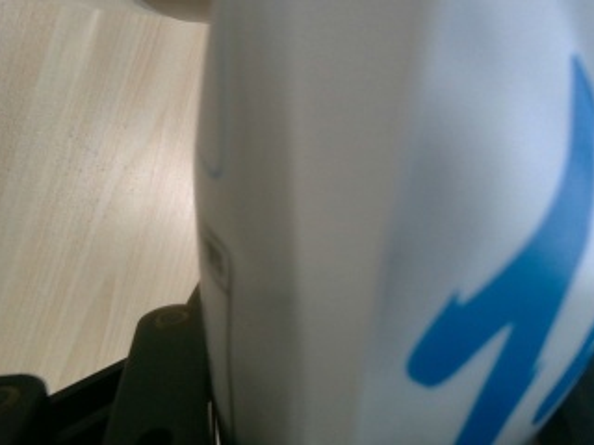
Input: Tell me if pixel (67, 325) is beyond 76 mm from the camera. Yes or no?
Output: Yes
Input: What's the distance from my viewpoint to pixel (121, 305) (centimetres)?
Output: 20.5
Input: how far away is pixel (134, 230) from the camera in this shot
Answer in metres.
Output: 0.203
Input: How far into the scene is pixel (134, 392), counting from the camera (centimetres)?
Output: 6.1
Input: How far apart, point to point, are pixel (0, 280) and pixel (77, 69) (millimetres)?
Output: 80
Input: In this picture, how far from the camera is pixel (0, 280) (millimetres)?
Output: 140
